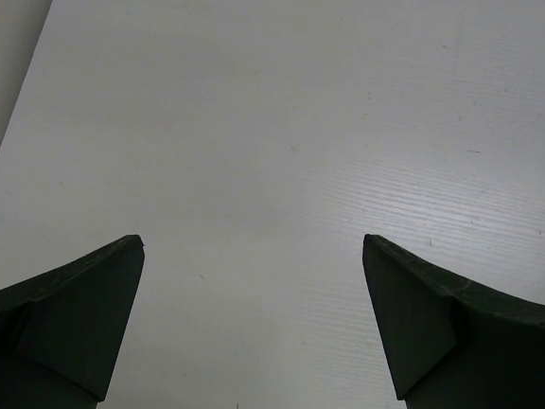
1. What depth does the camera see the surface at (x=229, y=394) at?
The depth is 27.1cm.
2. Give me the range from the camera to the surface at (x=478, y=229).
It's roughly 29.7cm from the lens.
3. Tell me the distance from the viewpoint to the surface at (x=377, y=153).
About 31.0cm.
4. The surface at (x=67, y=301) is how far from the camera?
That's 9.4cm.
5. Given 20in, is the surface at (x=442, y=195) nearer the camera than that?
Yes
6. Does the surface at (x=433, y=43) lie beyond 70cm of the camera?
No
